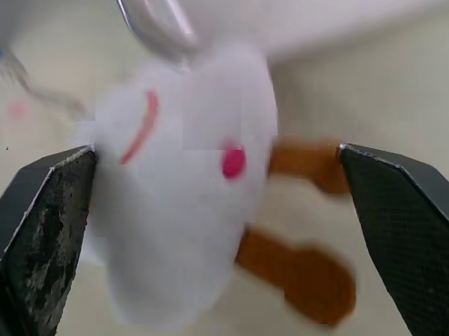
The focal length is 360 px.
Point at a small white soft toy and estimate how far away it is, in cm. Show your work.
Location: (183, 189)
Endpoints: (175, 69), (186, 322)
Size in the image = sqrt((186 - 175)^2 + (322 - 69)^2) = 253 px
Physical size: about 7.0 cm
Distance from the camera = focal length * physical size / size in the image = 360 * 7.0 / 253 = 10.0 cm
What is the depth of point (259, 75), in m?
0.10
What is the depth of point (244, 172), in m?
0.09
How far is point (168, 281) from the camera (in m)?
0.09
